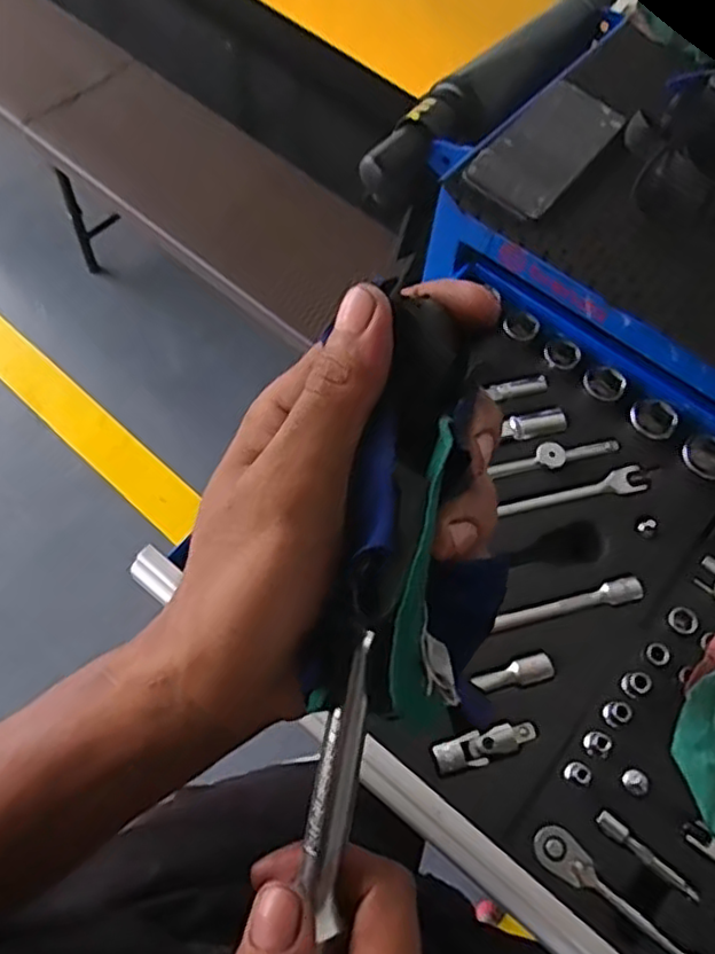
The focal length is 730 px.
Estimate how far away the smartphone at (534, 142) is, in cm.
63.8
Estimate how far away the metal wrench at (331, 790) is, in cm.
23.5
